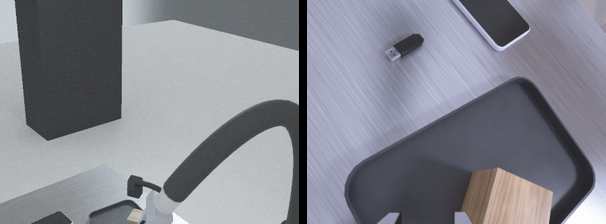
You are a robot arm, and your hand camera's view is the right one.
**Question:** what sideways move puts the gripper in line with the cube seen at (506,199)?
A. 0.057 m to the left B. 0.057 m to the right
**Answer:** B

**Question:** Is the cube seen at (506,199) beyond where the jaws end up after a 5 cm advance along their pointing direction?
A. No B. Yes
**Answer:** A

